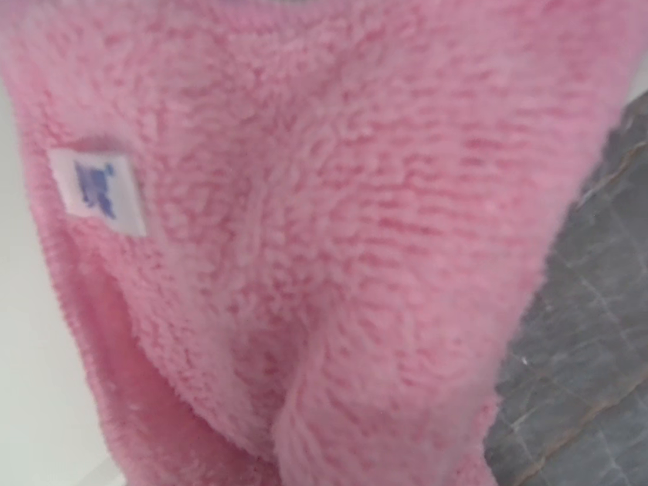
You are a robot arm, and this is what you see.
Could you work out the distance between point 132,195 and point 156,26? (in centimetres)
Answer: ~2.7 cm
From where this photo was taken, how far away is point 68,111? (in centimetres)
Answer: ~7.5 cm
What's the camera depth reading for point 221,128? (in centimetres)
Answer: ~6.8 cm
